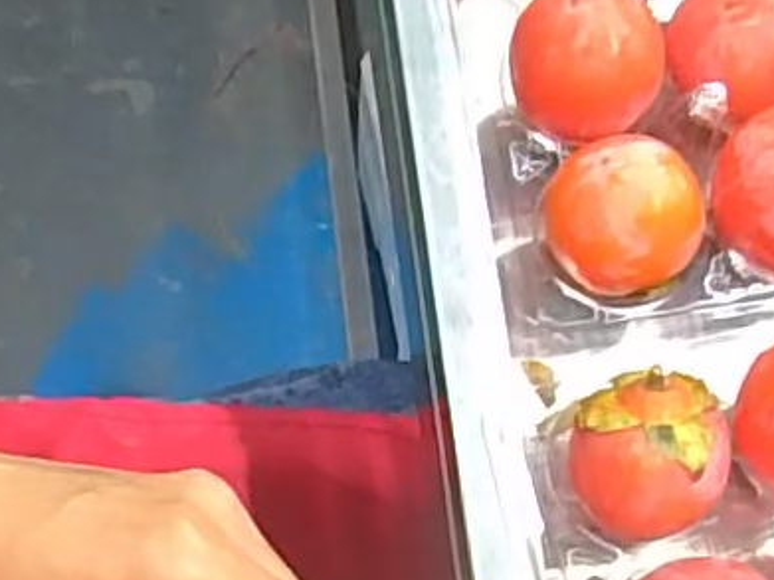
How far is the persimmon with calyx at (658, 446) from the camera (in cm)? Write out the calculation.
Edges: (647, 369), (647, 543)
Physical size ≈ 4.3 cm
Size in the image = 543 - 369 = 174 px
Focal length ≈ 1110 px
Depth = focal length × physical size / size in the image = 1110 × 4.3 / 174 = 27.4 cm
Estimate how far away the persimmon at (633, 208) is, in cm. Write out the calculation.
Edges: (539, 218), (707, 218)
Physical size ≈ 4.4 cm
Size in the image = 707 - 539 = 168 px
Depth = focal length × physical size / size in the image = 1110 × 4.4 / 168 = 29.1 cm
